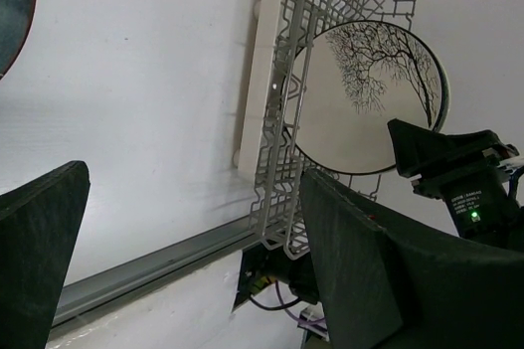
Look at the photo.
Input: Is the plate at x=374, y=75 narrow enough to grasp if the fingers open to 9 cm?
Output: Nope.
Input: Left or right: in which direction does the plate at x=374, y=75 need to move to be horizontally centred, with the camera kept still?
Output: Left.
